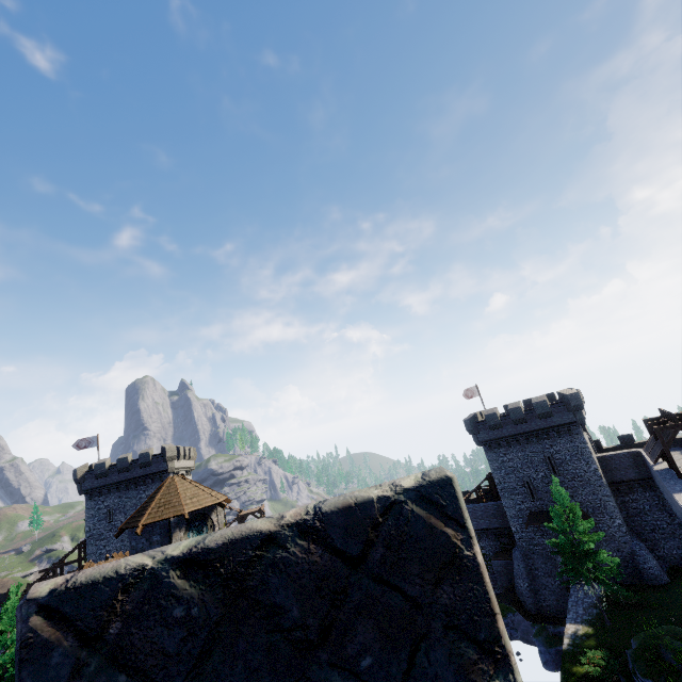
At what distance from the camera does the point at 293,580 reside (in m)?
1.02

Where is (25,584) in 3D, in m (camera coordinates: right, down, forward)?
(-67.23, 51.81, 72.56)

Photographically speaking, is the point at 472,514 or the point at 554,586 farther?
the point at 472,514

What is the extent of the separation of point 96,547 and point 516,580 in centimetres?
4726

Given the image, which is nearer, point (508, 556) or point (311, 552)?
point (311, 552)

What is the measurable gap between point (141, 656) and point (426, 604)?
2.67 feet

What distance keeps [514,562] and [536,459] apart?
11067 mm

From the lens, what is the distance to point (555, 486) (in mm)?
28172

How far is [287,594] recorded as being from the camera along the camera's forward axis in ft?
3.32

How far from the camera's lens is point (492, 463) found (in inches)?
1507

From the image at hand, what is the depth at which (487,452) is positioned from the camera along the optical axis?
38.7 meters

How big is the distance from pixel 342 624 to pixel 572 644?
118 feet

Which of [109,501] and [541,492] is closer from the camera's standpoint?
[541,492]

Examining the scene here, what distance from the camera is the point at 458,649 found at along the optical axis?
102 cm

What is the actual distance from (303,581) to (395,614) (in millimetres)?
298

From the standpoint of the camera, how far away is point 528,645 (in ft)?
84.4

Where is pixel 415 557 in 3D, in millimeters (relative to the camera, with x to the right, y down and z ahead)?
(236, 691, 1087)

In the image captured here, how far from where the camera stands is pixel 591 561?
26.3 meters

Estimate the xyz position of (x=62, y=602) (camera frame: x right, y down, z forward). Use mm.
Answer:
(-765, 718, 936)

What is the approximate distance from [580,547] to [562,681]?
8411mm

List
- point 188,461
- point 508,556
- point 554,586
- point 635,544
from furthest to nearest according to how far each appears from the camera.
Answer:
point 188,461
point 508,556
point 554,586
point 635,544

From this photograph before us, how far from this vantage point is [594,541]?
26.1m

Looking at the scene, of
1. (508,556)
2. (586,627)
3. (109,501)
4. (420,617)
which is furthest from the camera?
(109,501)
